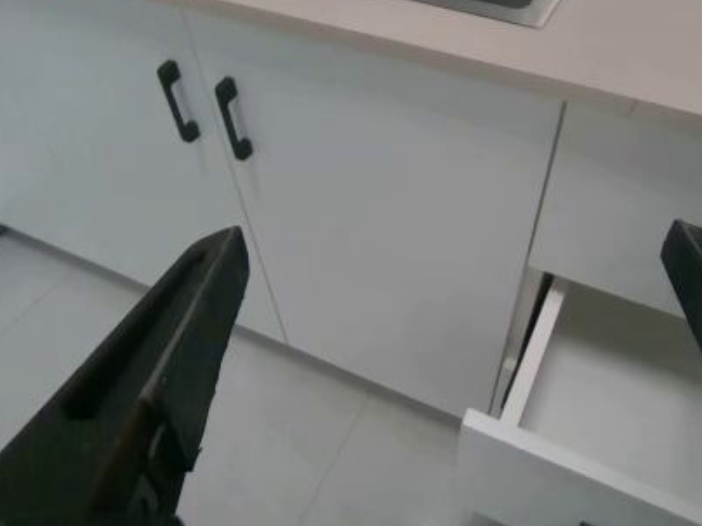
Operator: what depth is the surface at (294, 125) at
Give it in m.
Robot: approx. 0.575m
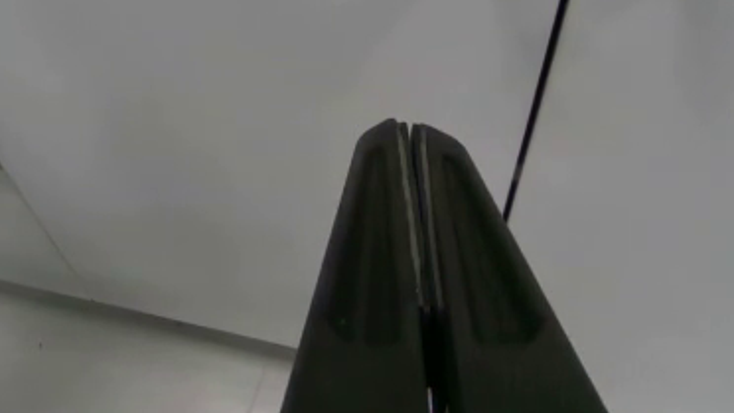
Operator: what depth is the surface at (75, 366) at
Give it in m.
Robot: approx. 0.702m
